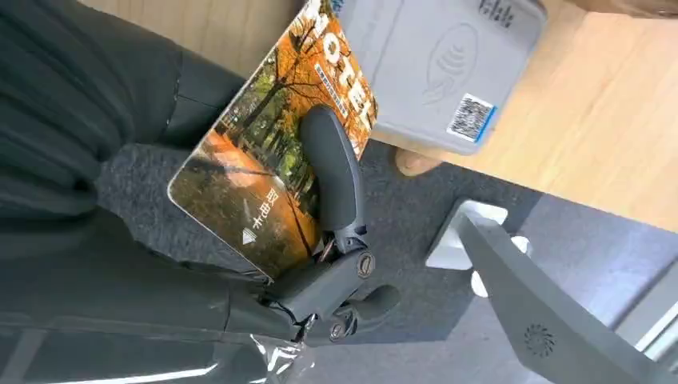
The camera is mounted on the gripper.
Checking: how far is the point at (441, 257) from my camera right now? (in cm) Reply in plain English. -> From the lens, the point at (441, 257) is about 144.3 centimeters away.
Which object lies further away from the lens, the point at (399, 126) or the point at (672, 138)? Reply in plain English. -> Of the point at (399, 126) and the point at (672, 138), the one farther from the camera is the point at (672, 138).
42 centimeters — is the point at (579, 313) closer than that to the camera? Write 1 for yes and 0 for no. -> 0
